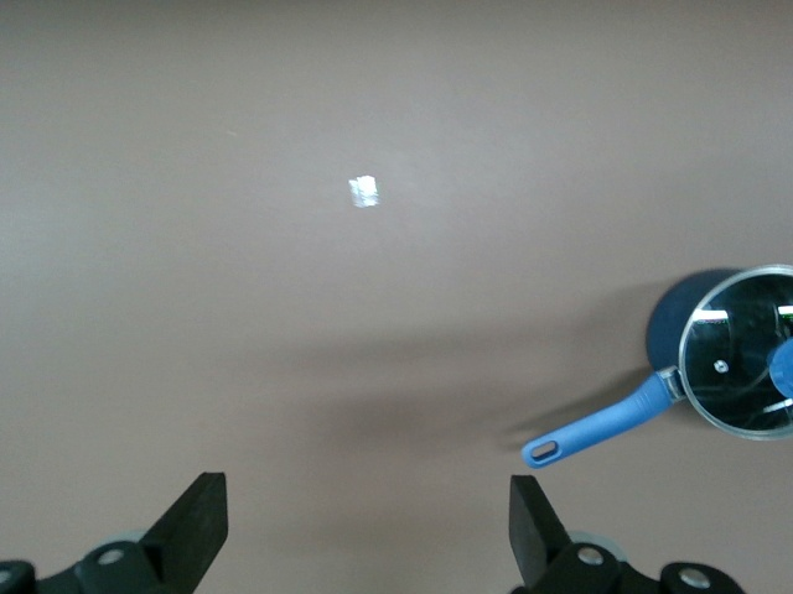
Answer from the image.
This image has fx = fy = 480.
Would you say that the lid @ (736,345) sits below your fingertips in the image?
no
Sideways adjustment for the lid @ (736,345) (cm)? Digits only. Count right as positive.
+33.4
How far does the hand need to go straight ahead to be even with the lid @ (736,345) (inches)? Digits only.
11.7
